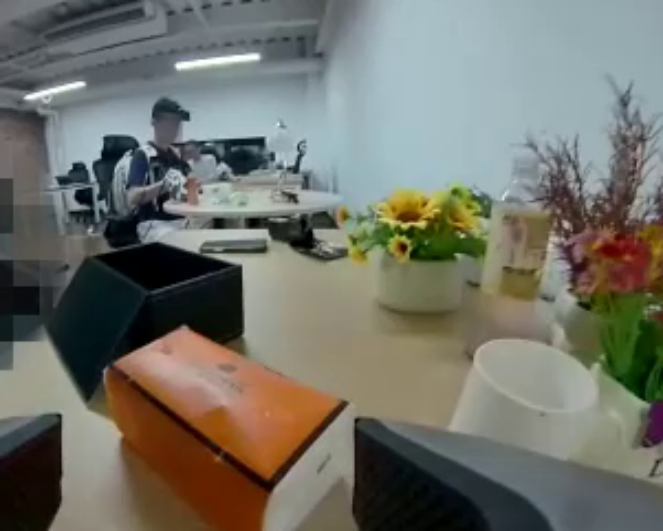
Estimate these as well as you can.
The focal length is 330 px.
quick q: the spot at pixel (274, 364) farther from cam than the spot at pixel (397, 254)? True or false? False
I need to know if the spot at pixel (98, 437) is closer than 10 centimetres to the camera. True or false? False
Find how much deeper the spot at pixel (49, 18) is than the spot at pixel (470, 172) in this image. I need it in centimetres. 95 centimetres
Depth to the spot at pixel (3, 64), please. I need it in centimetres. 248 centimetres
